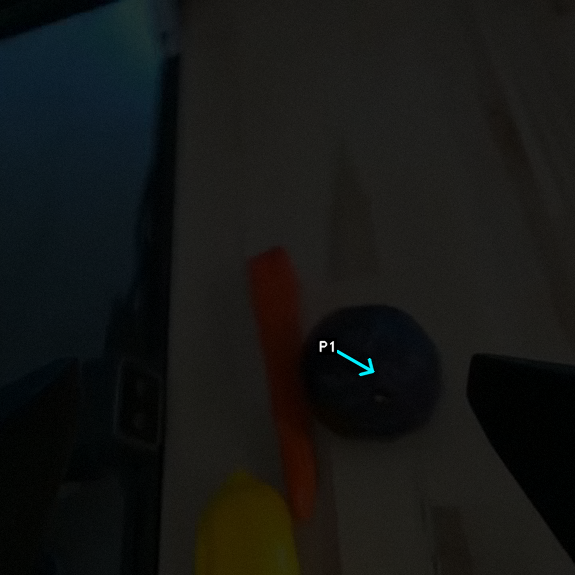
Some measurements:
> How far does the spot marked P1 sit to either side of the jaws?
50mm to the right
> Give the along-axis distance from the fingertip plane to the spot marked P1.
101mm
